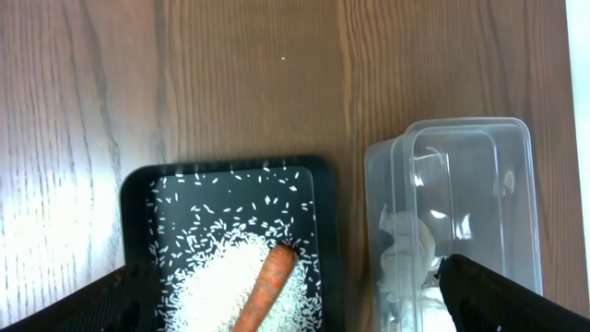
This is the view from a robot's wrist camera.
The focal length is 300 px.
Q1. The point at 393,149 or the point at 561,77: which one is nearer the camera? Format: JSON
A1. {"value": "point at 393,149"}

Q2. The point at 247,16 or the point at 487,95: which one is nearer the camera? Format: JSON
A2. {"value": "point at 247,16"}

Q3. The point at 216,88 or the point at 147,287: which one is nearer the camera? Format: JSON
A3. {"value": "point at 147,287"}

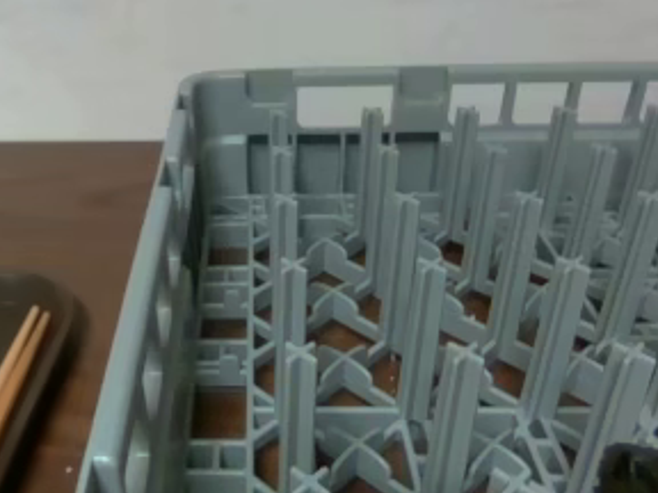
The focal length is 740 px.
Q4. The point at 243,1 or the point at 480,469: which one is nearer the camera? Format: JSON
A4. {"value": "point at 480,469"}

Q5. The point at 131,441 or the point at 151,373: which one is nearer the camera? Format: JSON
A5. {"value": "point at 131,441"}

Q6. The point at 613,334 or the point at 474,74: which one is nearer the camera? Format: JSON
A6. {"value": "point at 613,334"}

